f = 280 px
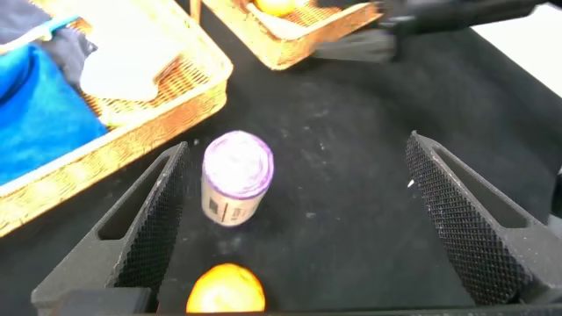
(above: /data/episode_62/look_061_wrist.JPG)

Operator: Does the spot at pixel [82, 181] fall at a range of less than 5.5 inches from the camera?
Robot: no
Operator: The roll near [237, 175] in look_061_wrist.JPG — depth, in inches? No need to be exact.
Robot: I'd say 9 inches.
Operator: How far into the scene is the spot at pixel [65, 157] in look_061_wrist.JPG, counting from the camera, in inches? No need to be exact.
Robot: Looks like 10 inches.
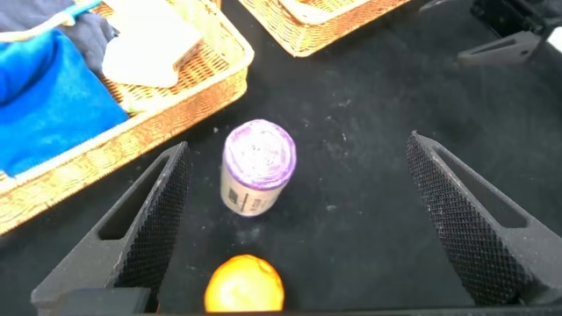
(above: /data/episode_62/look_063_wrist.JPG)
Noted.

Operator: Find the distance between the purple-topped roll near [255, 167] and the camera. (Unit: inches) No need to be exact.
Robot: Estimated at 9 inches.
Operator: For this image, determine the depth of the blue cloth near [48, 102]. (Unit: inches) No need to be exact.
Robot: 11 inches from the camera.
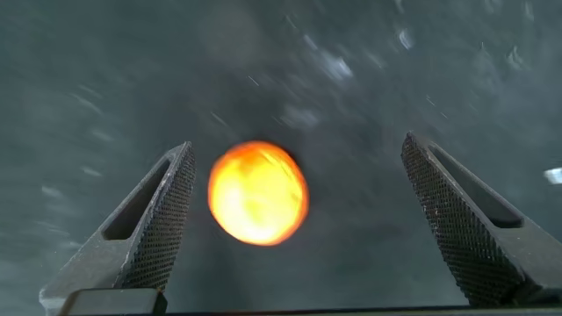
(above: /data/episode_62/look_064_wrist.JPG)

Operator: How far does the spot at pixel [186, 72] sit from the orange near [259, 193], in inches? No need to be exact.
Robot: roughly 4 inches
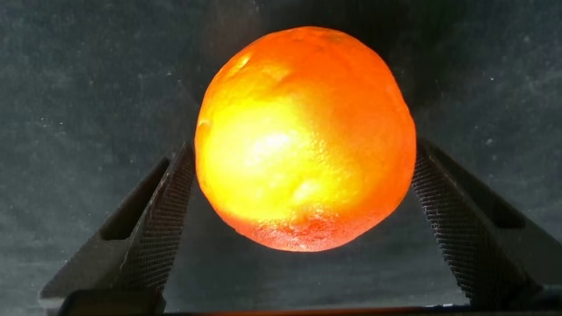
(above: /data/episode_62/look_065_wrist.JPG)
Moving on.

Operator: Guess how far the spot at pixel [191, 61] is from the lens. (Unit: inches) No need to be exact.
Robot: Looks like 4 inches.
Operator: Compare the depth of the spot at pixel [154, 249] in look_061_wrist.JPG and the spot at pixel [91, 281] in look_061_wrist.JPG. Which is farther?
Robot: The spot at pixel [154, 249] in look_061_wrist.JPG is the farther one.
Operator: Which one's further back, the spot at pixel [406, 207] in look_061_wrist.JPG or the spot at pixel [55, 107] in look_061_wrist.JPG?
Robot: My answer is the spot at pixel [406, 207] in look_061_wrist.JPG.
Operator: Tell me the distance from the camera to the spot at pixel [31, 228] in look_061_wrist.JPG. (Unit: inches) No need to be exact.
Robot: I'd estimate 11 inches.
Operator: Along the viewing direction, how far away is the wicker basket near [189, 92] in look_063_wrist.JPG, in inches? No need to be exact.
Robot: Around 12 inches.
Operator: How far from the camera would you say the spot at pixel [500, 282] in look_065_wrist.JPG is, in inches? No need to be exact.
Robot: I'd estimate 3 inches.
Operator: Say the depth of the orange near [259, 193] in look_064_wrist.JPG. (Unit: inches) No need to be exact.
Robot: 7 inches or so.
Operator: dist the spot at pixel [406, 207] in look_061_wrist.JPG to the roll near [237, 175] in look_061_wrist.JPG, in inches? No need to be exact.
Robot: Roughly 11 inches in a straight line.
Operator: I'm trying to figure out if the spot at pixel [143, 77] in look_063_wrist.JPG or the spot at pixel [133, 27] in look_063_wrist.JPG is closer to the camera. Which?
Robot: Going with the spot at pixel [143, 77] in look_063_wrist.JPG.
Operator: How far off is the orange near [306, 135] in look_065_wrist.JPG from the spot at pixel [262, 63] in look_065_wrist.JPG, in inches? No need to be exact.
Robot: Somewhere around 1 inch.
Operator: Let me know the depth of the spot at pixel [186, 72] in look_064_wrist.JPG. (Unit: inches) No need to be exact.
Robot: Maybe 8 inches.
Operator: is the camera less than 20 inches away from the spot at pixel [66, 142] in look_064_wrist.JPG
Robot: yes
